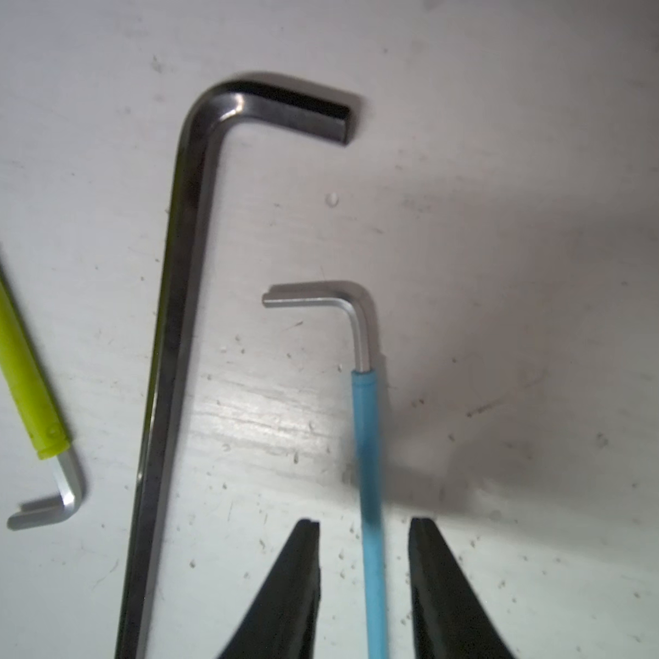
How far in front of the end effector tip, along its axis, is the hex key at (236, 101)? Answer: Moving straight along its axis, the tool tip reaches the level of the hex key at (236, 101) after 4.1 centimetres.
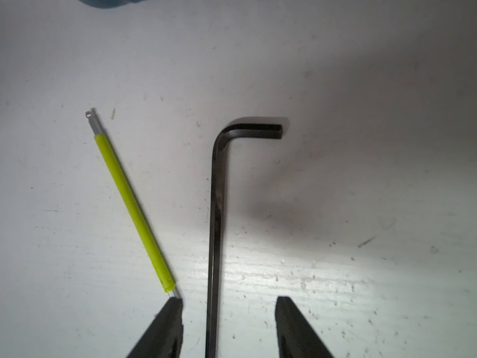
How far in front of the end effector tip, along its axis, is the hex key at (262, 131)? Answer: Moving straight along its axis, the tool tip reaches the level of the hex key at (262, 131) after 6.3 centimetres.
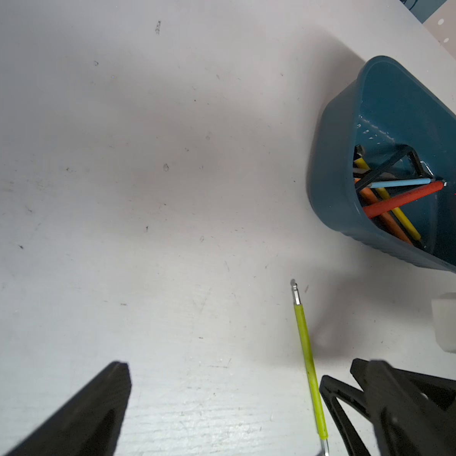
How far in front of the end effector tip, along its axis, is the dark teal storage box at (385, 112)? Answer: Moving straight along its axis, the tool tip reaches the level of the dark teal storage box at (385, 112) after 25.0 centimetres.
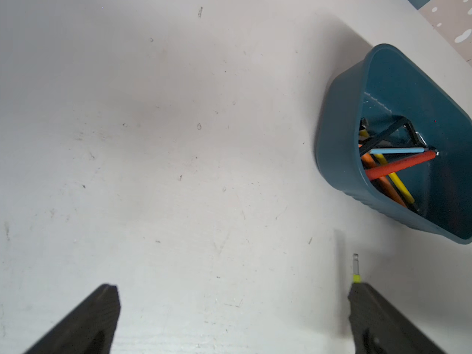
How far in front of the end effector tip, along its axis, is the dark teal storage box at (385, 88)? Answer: Moving straight along its axis, the tool tip reaches the level of the dark teal storage box at (385, 88) after 25.8 centimetres.
